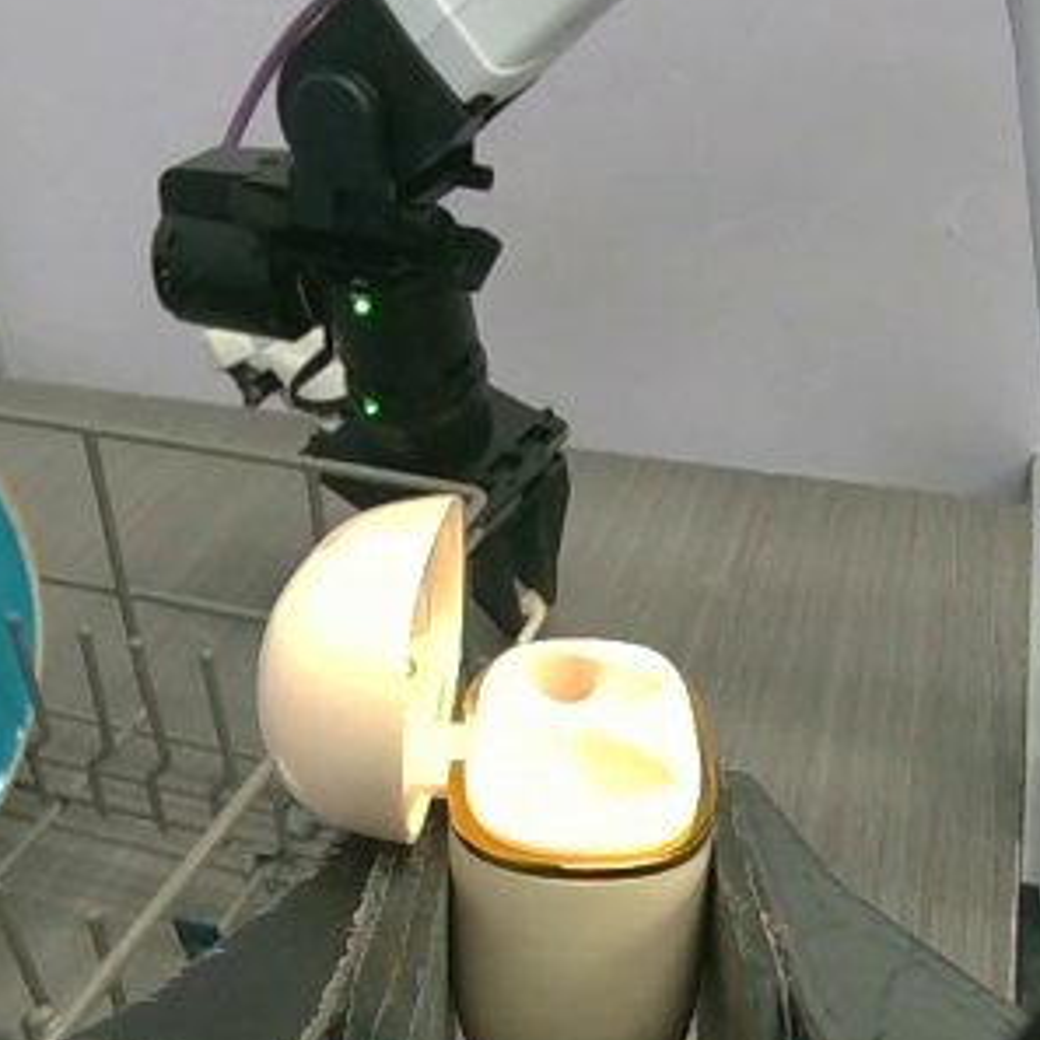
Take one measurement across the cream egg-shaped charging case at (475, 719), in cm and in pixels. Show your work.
Real size: about 5.1 cm
Edges: (343, 527), (689, 1029)
Apparent size = sqrt((689 - 343)^2 + (1029 - 527)^2) = 610 px
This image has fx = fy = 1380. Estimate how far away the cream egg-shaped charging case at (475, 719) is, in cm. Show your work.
Distance = focal length * real size / apparent size = 1380 * 5.1 / 610 = 11.5 cm
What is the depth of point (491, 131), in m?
0.79
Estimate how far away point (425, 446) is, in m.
0.55
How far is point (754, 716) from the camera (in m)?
0.61
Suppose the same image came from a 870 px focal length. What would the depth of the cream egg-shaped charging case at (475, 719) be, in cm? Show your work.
Distance = focal length * real size / apparent size = 870 * 5.1 / 610 = 7.3 cm
